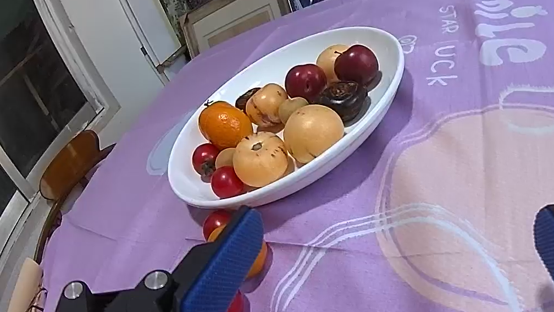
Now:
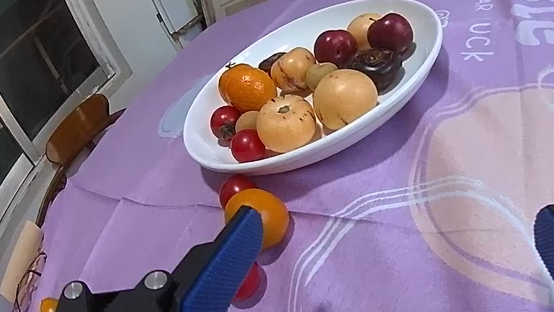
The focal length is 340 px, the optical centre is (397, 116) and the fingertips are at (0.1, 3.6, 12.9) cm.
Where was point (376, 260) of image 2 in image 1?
[347, 285]
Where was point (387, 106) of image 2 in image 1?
[352, 137]
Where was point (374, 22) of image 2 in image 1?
[339, 55]
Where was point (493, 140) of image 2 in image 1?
[455, 164]
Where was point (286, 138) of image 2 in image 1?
[260, 174]
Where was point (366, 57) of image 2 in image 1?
[333, 90]
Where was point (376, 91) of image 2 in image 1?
[342, 123]
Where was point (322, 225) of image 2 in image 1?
[297, 255]
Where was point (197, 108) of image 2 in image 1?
[179, 146]
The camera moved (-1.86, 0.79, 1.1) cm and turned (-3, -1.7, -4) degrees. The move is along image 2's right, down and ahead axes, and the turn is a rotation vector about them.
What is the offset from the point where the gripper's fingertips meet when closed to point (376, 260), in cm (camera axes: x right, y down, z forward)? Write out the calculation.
In image 1: (347, 285)
Lens distortion: too large to triangulate
Depth: about 16.5 cm
Right of the camera: about -1.1 cm
Down from the camera: about 7.5 cm
Offset = (right, down, depth) - fingertips = (-1.1, 7.5, 16.5) - (0.1, 3.6, 12.9) = (-1.2, 3.9, 3.6) cm
Would closing now pinch that exact spot? no
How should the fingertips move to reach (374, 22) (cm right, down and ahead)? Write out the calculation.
In image 1: (339, 55)
Lens distortion: small
With the camera's turn undone = (339, 55) rotated by (3, 1.7, 4) degrees = (354, 33)
Parallax in x = 354 - 374 = -20 px
Pixels from centre = 354 - 397 = -43 px
Depth = (focal length * move right - pixels from centre * move ahead) / parallax = (340 * (-1.86) - (-43) * 1.1) / (-20) = (-632.4 - (-47.3)) / (-20) = -585.1 / (-20) = 29.3 cm
Right of the camera = (x - centre x) * depth / focal length = (374 - 397) * 29.3 / 340 = -2.0 cm
Down from the camera = (y - centre y) * depth / focal length = (22 - 116) * 29.3 / 340 = -8.1 cm
Offset = (right, down, depth) - fingertips = (-2.0, -8.1, 29.3) - (0.1, 3.6, 12.9) = (-2.1, -11.7, 16.4) cm
Would closing now pinch that exact spot? no
